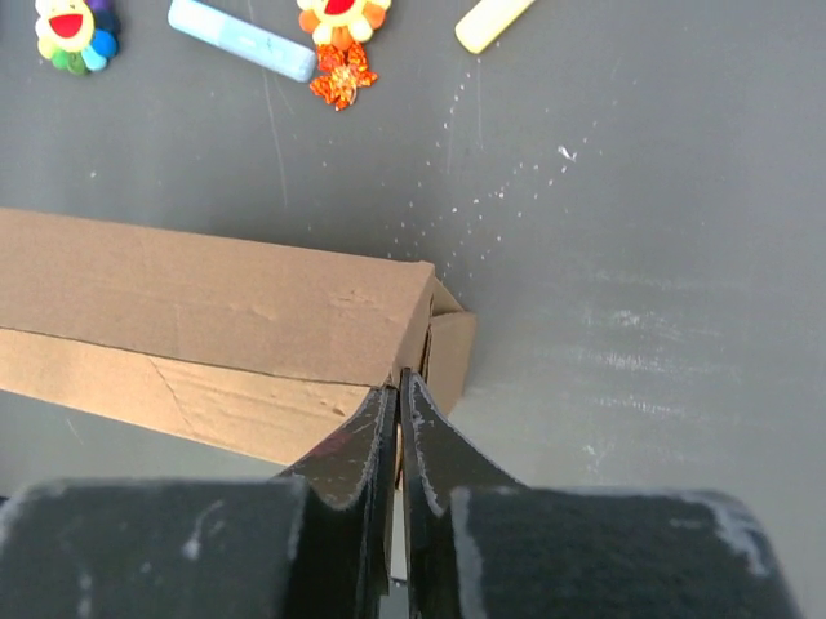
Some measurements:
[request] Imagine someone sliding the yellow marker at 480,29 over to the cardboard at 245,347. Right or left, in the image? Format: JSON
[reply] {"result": "left"}
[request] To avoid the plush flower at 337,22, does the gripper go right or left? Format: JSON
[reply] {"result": "right"}
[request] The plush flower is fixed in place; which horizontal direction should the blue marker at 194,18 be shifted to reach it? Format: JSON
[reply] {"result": "right"}
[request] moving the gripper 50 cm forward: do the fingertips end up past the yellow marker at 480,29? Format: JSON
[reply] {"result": true}
